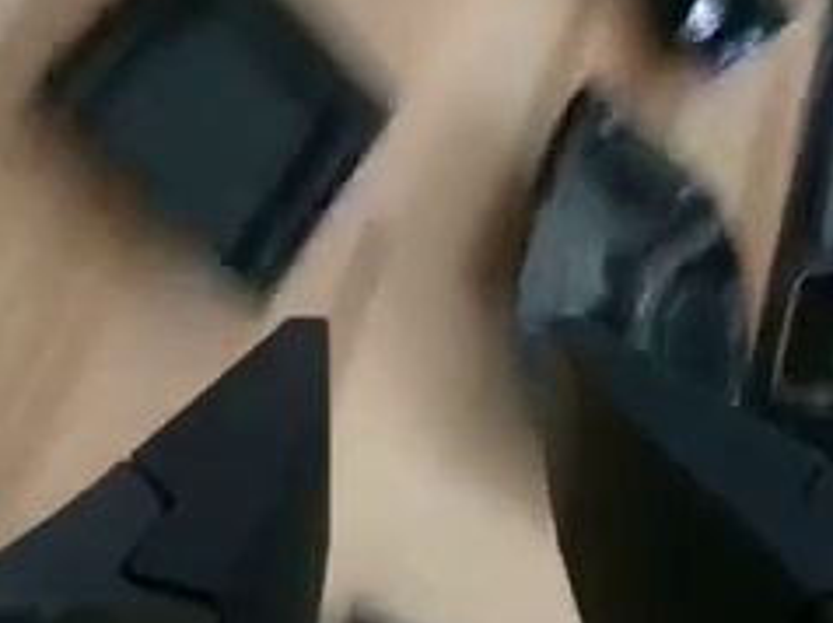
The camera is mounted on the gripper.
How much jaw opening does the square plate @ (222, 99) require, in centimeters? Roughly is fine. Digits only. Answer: 6
